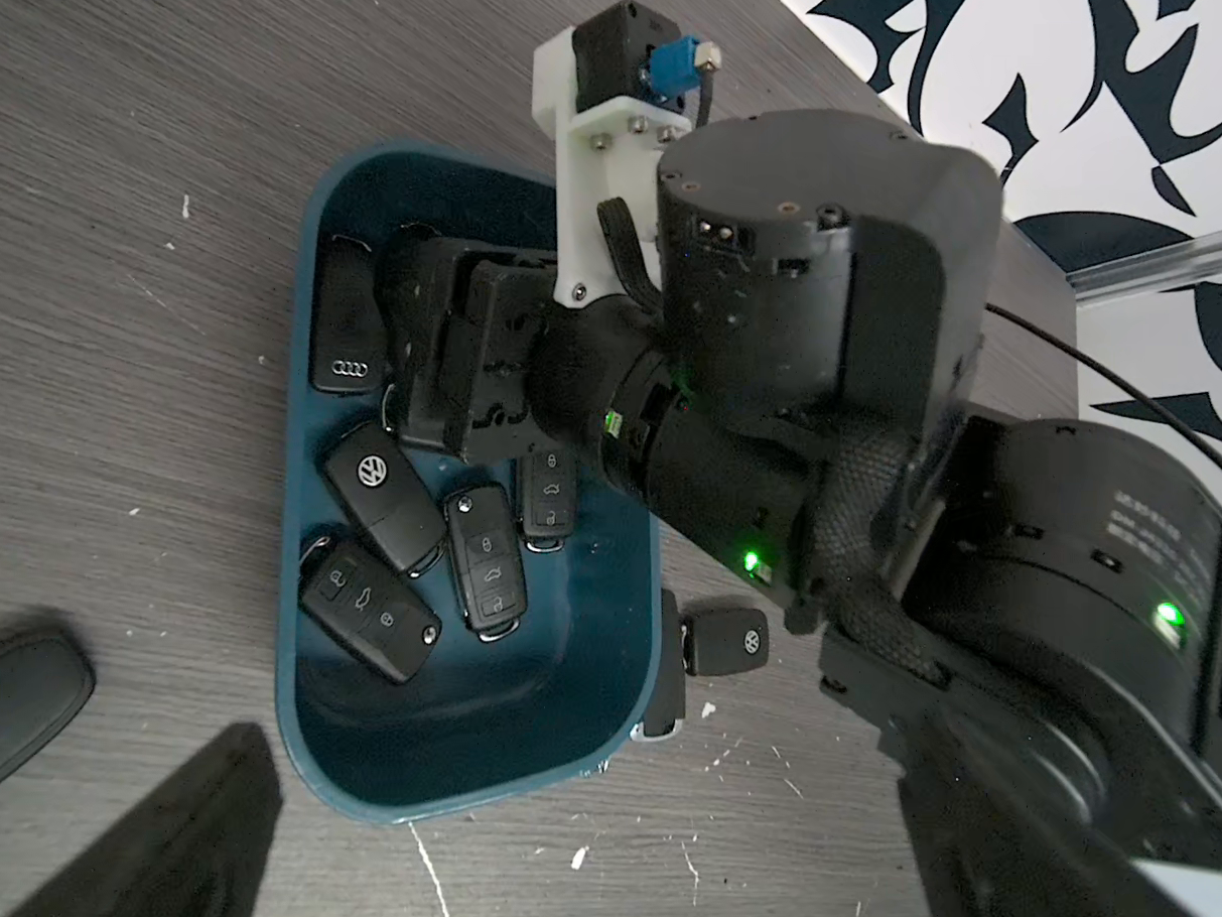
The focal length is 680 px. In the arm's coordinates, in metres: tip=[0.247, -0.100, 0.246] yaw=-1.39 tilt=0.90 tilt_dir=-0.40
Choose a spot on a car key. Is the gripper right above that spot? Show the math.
Car key: pixel (488, 567)
Going straight down, the gripper lands at: (301, 648)
Error right in the picture ≈ 0.093 m
Error up in the picture ≈ 0.024 m
Picture right, in the arm's axes = (cos(yaw), sin(yaw)) = (cos(-1.39), sin(-1.39)) = (0.180, -0.984)
Picture up, in the arm's axes = (-sin(yaw), cos(yaw)) = (0.984, 0.180)
Move = error right × picture right + error up × picture up = 0.093 × (0.180, -0.984) + 0.024 × (0.984, 0.180) = (0.040, -0.087) m
Goal = tip + move = (0.247, -0.100) + (0.040, -0.087) = (0.287, -0.187) m
Length of the move = √(0.040² + (-0.087)²) = 0.096 m
Lined up (within 0.02 m)? 0.096 ≥ 0.02, so no
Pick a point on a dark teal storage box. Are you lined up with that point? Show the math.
Dark teal storage box: pixel (515, 714)
Going straight down, the gripper lands at: (301, 648)
Error right in the picture ≈ 0.110 m
Error up in the picture ≈ -0.038 m
Picture right, in the arm's axes = (cos(yaw), sin(yaw)) = (cos(-1.39), sin(-1.39)) = (0.180, -0.984)
Picture up, in the arm's axes = (-sin(yaw), cos(yaw)) = (0.984, 0.180)
Move = error right × picture right + error up × picture up = 0.110 × (0.180, -0.984) + (-0.038) × (0.984, 0.180) = (-0.018, -0.115) m
Goal = tip + move = (0.247, -0.100) + (-0.018, -0.115) = (0.229, -0.215) m
Length of the move = √((-0.018)² + (-0.115)²) = 0.116 m
Lined up (within 0.02 m)? 0.116 ≥ 0.02, so no
